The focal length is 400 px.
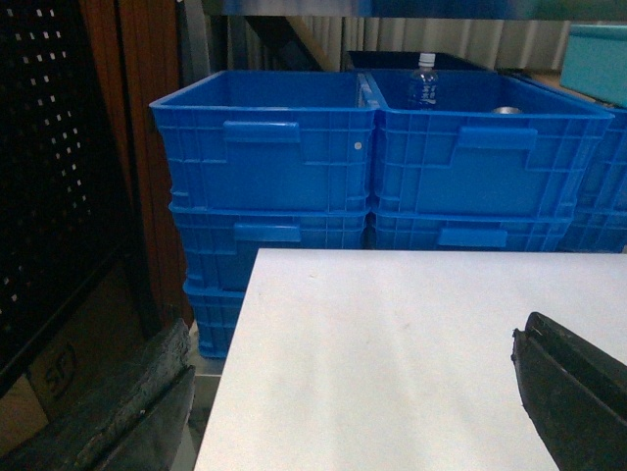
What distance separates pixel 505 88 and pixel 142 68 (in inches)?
31.91

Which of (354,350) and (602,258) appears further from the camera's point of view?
(602,258)

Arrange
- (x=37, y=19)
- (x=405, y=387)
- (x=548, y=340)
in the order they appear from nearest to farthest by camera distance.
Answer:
(x=548, y=340) < (x=405, y=387) < (x=37, y=19)

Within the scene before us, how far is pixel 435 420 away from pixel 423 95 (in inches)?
26.53

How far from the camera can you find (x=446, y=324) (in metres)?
0.487

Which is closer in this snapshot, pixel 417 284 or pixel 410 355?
pixel 410 355

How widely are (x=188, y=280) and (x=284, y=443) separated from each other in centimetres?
42.5

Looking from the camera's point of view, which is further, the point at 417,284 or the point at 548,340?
the point at 417,284

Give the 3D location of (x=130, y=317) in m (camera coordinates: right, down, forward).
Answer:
(-0.556, 0.212, 1.145)

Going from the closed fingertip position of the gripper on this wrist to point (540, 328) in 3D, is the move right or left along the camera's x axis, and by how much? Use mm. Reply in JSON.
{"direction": "right", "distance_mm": 43}

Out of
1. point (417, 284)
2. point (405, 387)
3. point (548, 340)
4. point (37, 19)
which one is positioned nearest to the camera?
point (548, 340)

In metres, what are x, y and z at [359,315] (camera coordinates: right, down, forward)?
(0.046, 0.090, 0.499)

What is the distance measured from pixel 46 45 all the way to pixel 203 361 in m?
0.688

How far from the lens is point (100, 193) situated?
37.10 inches

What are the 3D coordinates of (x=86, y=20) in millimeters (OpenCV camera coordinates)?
(-506, -481, 847)

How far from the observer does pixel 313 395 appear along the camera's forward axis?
391 millimetres

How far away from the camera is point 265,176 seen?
58.6 cm

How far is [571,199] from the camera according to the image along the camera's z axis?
0.603 metres

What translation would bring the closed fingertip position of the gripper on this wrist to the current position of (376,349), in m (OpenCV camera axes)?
(0.052, 0.097, 0.347)

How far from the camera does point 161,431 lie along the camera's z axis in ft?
0.275

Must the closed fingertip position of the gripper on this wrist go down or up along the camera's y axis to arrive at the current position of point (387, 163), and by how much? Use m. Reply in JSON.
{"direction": "up", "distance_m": 0.142}

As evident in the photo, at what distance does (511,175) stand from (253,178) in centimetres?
38.0

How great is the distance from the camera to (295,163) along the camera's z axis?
22.65 inches

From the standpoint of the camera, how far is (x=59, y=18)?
0.791m

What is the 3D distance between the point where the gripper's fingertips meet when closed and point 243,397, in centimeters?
32.6

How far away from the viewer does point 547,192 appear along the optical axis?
59.4 centimetres

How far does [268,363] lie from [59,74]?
773 mm
